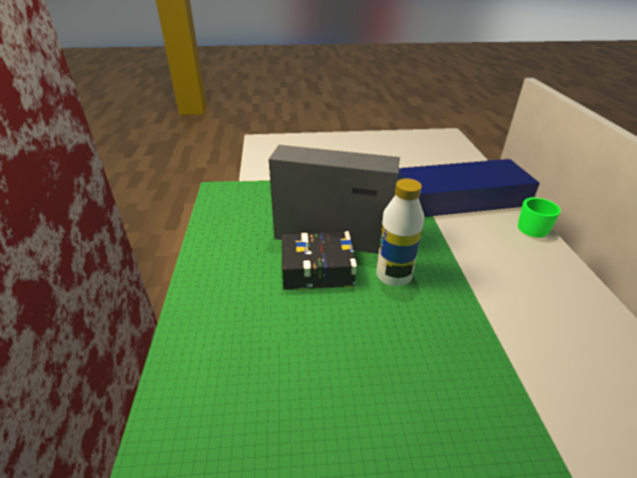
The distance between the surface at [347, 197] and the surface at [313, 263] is 106mm.
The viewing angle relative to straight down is 53 deg.
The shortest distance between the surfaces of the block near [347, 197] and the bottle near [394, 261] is 16mm.
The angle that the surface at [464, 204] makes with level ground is 90 deg.
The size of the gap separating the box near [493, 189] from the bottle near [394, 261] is 123mm.
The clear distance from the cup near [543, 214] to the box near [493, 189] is 36mm.
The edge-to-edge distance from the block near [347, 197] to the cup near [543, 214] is 214mm.
